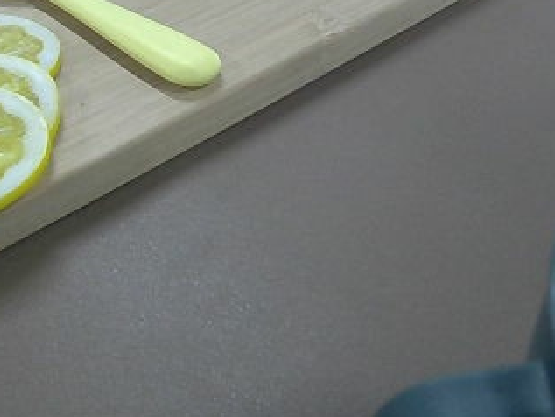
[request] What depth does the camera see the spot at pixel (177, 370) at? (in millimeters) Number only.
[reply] 225
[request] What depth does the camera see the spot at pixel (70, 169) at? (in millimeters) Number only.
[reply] 256
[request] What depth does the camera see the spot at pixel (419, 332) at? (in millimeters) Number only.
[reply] 233
